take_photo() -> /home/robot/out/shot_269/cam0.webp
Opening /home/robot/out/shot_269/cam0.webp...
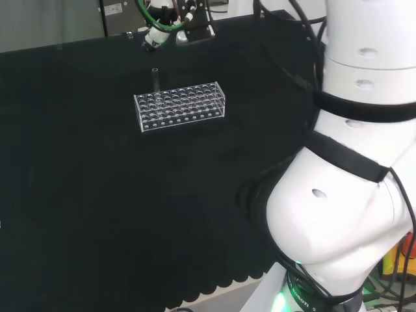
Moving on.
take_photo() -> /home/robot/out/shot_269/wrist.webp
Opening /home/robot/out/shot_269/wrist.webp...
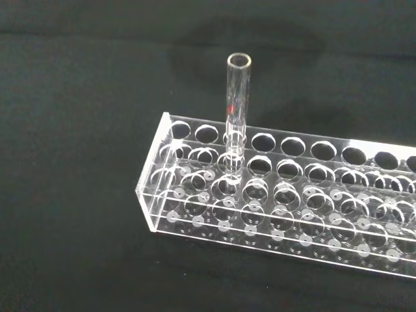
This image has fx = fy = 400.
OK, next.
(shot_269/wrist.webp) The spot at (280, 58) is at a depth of 48cm.
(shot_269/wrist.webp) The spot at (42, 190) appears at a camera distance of 39cm.
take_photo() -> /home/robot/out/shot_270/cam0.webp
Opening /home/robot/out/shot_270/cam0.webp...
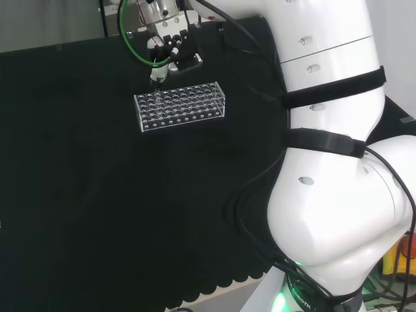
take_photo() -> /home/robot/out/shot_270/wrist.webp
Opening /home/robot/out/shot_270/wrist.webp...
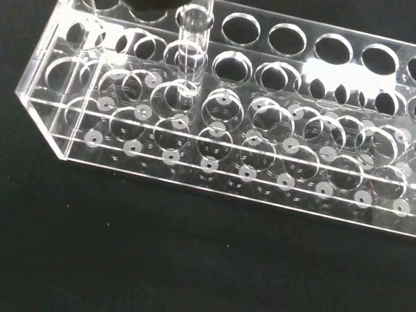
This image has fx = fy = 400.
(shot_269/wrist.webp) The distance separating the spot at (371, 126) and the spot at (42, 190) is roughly 34cm.
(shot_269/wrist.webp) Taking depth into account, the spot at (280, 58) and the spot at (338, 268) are 26cm apart.
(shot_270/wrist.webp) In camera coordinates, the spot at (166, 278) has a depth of 22cm.
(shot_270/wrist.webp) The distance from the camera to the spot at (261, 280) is 22cm.
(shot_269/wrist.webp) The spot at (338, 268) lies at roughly 33cm from the camera.
